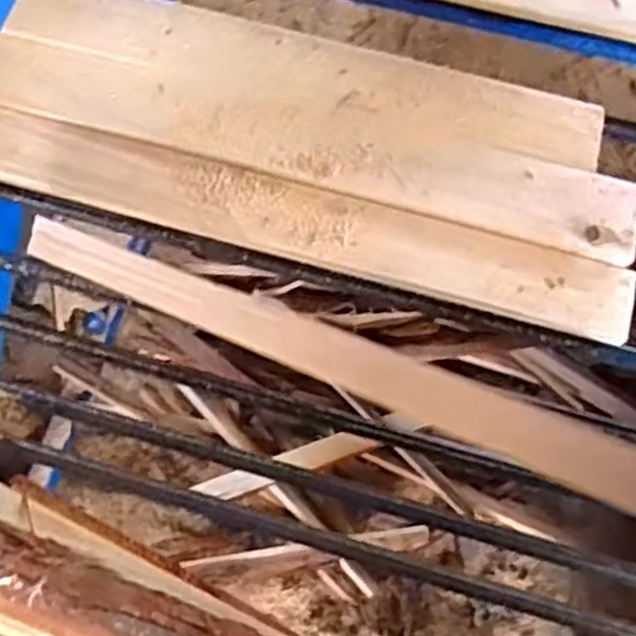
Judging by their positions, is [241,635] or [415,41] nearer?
[241,635]

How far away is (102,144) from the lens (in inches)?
22.89

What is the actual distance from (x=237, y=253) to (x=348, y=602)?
86.8cm

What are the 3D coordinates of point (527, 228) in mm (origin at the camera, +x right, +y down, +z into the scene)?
(141, -60, 554)

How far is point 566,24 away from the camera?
653 millimetres

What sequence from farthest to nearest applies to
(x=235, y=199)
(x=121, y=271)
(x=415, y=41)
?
(x=415, y=41), (x=235, y=199), (x=121, y=271)

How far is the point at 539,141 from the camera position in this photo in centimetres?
59.5

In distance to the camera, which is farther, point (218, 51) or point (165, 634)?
point (218, 51)

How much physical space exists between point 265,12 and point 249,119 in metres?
1.286

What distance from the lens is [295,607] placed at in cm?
125.1

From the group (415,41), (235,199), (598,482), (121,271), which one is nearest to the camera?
(598,482)

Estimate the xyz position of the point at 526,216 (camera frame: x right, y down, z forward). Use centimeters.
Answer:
(14.1, -6.8, 55.7)

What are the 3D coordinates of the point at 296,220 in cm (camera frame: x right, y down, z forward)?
(-1.6, -6.8, 56.4)

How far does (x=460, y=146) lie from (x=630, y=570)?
305 mm

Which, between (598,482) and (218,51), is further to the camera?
(218,51)

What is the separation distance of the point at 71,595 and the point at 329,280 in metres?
0.269

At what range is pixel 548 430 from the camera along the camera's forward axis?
40.5 cm

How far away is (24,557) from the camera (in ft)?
1.429

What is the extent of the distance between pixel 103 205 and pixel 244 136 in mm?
113

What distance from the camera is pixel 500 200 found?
56.5cm

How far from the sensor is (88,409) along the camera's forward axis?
0.524m

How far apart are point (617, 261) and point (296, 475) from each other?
26.3 cm

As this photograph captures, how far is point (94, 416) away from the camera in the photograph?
52.3 centimetres
